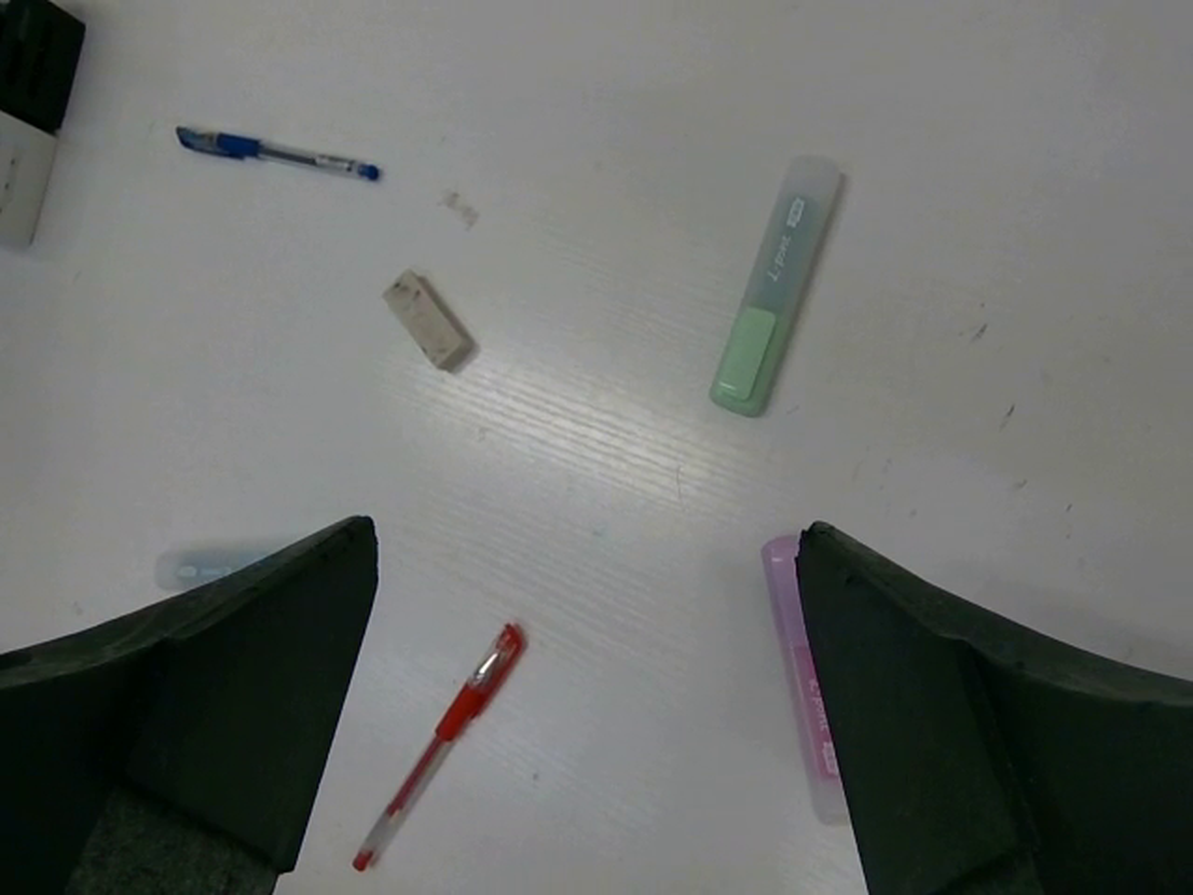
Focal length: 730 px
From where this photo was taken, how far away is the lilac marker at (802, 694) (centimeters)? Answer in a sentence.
Relative to the camera, the lilac marker at (802, 694) sits at a depth of 30.5 cm.
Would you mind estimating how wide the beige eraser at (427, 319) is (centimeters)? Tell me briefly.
The beige eraser at (427, 319) measures 2.6 cm across.
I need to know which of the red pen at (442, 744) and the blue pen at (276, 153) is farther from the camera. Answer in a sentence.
Between the red pen at (442, 744) and the blue pen at (276, 153), the more distant from the lens is the blue pen.
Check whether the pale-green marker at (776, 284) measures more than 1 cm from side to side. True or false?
True
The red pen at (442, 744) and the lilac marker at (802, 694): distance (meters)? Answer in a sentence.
The distance of the red pen at (442, 744) from the lilac marker at (802, 694) is about 0.177 m.
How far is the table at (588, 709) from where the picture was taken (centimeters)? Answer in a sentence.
The distance between the lens and the table at (588, 709) is 34.1 cm.
